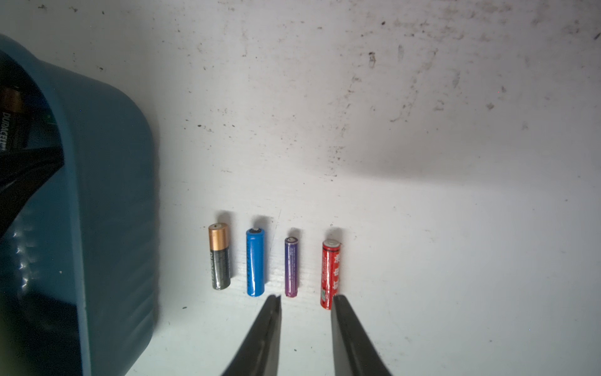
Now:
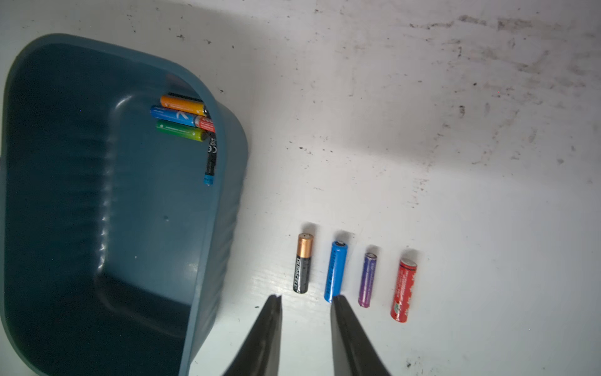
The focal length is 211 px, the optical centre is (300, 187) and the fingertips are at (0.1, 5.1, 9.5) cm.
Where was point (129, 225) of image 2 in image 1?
[48, 240]
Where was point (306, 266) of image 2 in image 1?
[221, 259]
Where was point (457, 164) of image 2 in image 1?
[374, 124]
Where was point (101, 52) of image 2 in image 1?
out of view
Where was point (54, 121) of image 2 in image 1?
out of view
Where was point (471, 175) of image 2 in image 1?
[391, 135]
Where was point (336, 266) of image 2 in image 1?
[253, 255]
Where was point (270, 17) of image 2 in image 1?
out of view
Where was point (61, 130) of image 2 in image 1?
out of view
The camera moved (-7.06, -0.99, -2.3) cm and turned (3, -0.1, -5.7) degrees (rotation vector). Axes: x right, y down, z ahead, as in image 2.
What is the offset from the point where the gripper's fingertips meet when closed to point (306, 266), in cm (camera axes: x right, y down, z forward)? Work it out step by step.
Same point in image 1: (221, 259)
Lens distortion: small
Without the rotation = (221, 259) rotated by (-3, 0.1, 5.7) degrees = (213, 263)
Parallax in x = 213 − 306 = -93 px
Pixels from centre = 213 − 300 = -87 px
Depth = (focal length × move right − pixels from centre × move ahead) ÷ parallax = (211 × (-7.06) − (-87) × (-2.3)) ÷ (-93) = (-1489.66 − 200.1) ÷ (-93) = -1689.76 ÷ (-93) = 18.2 cm
Right of the camera ≈ 0.6 cm
Down from the camera ≈ 6.3 cm
From the fingertips = (right, down, depth) − fingertips = (0.6, 6.3, 18.2) − (0.1, 5.1, 9.5) = (0.5, 1.2, 8.7) cm
Between the fingers? no
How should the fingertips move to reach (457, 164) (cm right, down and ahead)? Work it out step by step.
Same point in image 1: (374, 124)
Lens distortion: small
Without the rotation = (374, 124) rotated by (-3, 0.1, 5.7) degrees = (379, 143)
Parallax in x = 379 − 457 = -78 px
Pixels from centre = 379 − 300 = 79 px
Depth = (focal length × move right − pixels from centre × move ahead) ÷ parallax = (211 × (-7.06) − 79 × (-2.3)) ÷ (-78) = (-1489.66 − (-181.7)) ÷ (-78) = -1307.96 ÷ (-78) = 16.8 cm
Right of the camera = (x − centre x) × depth ÷ focal length = (457 − 300) × 16.8 ÷ 211 = 12.5 cm
Down from the camera = (y − centre y) × depth ÷ focal length = (164 − 187) × 16.8 ÷ 211 = -1.8 cm
From the fingertips = (right, down, depth) − fingertips = (12.5, -1.8, 16.8) − (0.1, 5.1, 9.5) = (12.4, -6.9, 7.3) cm
Between the fingers? no
